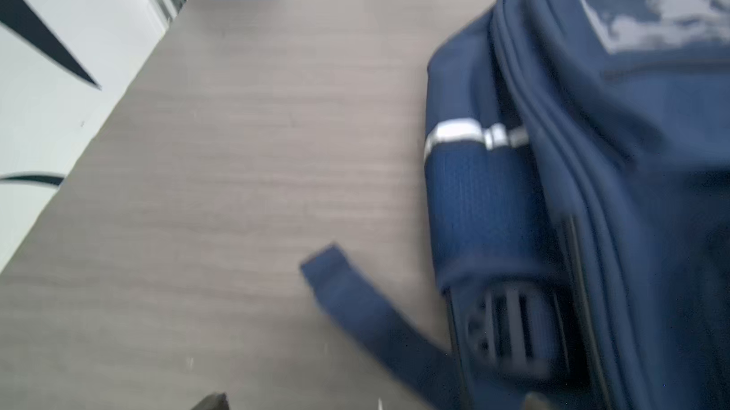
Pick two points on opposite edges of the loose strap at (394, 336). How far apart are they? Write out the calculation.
Physical size ≈ 2.5 cm
Opposite edges: (373, 358), (408, 322)
Size in the image = √((408 − 373)² + (358 − 322)²) = 50 px
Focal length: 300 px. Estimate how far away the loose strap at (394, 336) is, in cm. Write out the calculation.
Distance = focal length × physical size ÷ size in the image = 300 × 2.5 ÷ 50 = 15.0 cm
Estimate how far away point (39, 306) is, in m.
0.182
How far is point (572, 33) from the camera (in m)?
0.172
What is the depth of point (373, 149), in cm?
22.2
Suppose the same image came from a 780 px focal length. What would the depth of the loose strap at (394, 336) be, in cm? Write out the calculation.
Distance = focal length × physical size ÷ size in the image = 780 × 2.5 ÷ 50 = 39.0 cm
